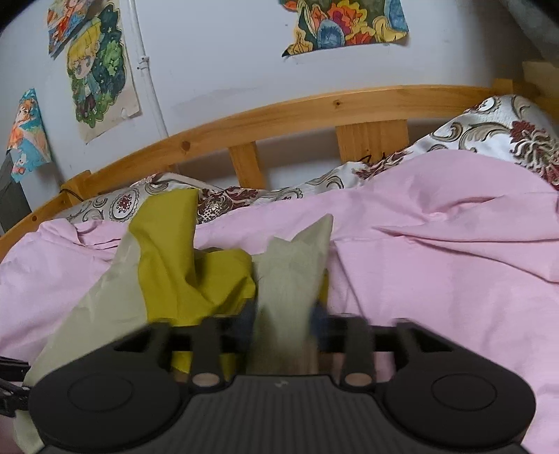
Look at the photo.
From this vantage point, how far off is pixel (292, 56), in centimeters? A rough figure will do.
It's 38 centimeters away.

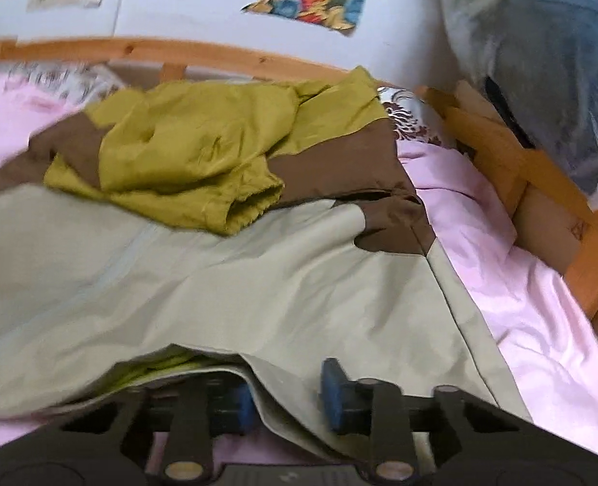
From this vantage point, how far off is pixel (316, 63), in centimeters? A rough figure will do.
It's 65 centimeters away.

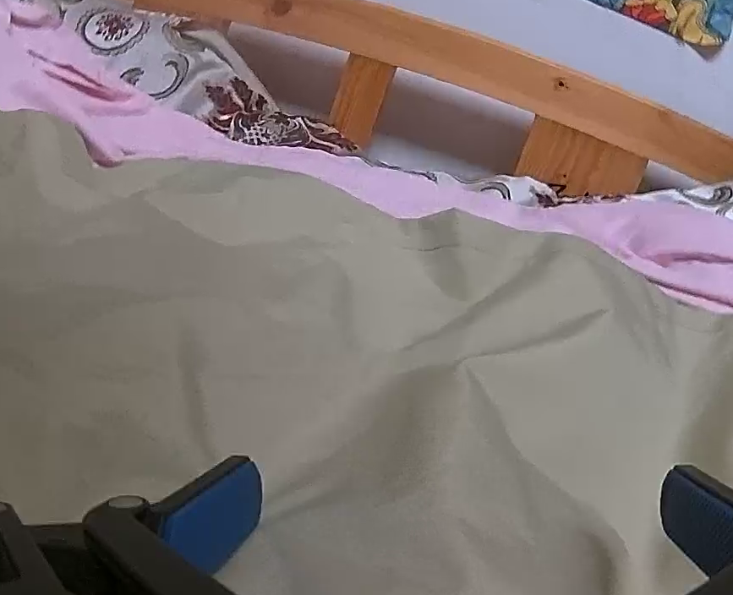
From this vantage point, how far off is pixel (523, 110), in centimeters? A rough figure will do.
It's 58 centimeters away.

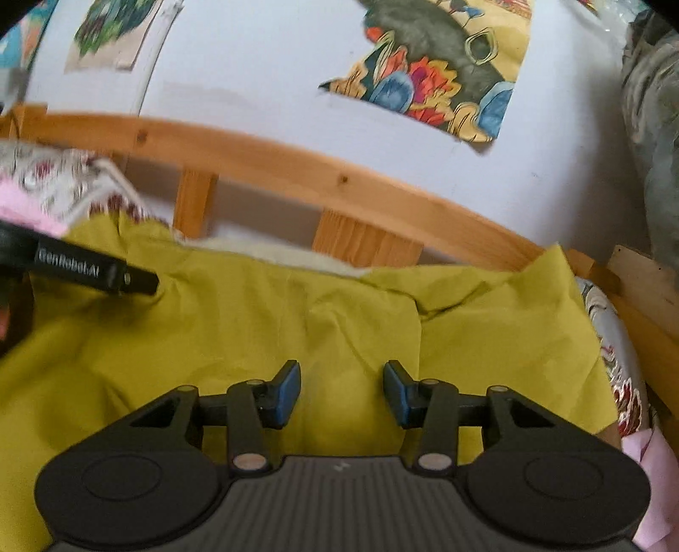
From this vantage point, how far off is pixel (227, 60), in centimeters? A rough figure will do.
It's 33 centimeters away.

